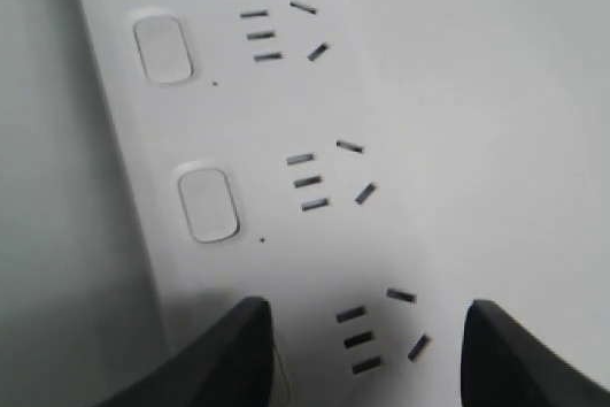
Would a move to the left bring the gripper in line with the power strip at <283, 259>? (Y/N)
Y.
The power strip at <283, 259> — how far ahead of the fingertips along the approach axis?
About 0.026 meters.
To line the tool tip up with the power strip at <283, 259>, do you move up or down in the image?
Up.
